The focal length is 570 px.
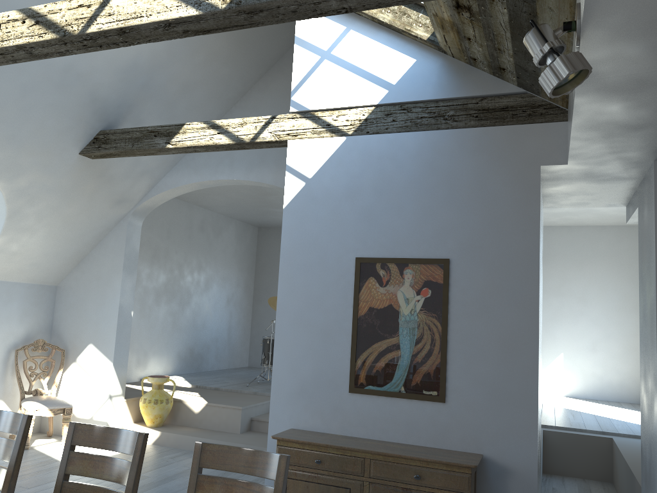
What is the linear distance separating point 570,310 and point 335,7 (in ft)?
27.7

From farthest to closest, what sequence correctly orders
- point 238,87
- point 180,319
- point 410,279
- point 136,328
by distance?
point 180,319, point 136,328, point 238,87, point 410,279

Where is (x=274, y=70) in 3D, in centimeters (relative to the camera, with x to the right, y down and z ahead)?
(-62, -201, 653)

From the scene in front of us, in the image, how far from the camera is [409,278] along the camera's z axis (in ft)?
14.2

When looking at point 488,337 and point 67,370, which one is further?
point 67,370

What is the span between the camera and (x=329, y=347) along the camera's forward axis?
4489mm

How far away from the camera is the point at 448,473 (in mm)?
3721

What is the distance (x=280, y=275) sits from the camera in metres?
4.73

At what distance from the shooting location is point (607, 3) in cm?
204

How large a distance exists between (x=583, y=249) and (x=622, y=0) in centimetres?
857

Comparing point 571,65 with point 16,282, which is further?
point 16,282

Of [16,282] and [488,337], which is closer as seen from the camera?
[488,337]

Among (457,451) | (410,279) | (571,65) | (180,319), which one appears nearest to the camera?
(571,65)

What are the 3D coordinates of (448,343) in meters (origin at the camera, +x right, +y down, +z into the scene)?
(0.88, 0.71, 4.16)

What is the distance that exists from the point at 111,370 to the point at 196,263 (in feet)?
11.7

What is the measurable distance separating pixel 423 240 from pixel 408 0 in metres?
2.02

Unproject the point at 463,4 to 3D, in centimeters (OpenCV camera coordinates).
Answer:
(83, -148, 348)

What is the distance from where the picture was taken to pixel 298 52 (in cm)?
496

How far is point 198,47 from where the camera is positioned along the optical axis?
5.65 m

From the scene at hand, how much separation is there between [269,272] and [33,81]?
754 centimetres

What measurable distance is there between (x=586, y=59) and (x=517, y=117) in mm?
1924

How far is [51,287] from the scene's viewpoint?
7.18m

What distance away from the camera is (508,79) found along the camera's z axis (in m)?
4.20
